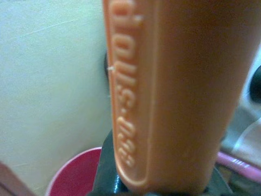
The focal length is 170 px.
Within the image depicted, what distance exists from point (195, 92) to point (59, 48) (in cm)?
49.6

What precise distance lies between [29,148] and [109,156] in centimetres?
52.7

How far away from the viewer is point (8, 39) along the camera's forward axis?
0.371m

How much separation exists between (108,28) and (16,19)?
0.438 meters

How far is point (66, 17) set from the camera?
0.458 meters

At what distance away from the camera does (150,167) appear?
6.0 centimetres

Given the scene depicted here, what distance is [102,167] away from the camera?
0.236ft

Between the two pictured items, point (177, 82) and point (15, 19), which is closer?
point (177, 82)

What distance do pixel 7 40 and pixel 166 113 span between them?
17.80 inches

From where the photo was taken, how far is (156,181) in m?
0.062

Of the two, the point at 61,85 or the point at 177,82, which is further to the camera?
the point at 61,85

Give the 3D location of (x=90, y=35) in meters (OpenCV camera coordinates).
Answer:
(-0.132, -0.196, 0.521)

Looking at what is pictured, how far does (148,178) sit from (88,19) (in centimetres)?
53.3

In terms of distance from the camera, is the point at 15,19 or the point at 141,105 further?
the point at 15,19

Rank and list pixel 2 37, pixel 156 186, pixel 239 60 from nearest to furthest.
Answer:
pixel 239 60 → pixel 156 186 → pixel 2 37

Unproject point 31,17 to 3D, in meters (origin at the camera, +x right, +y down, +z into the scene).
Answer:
(-0.239, -0.192, 0.394)

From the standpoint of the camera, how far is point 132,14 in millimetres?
42

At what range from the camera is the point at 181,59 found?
0.042 m

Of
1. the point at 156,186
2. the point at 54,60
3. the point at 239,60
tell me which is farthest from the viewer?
the point at 54,60

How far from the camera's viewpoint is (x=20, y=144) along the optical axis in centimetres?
46.8

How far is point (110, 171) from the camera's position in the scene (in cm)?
7.1

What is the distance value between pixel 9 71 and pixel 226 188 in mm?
474

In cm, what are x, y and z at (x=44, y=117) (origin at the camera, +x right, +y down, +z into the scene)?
(-26.2, 5.9, 49.7)
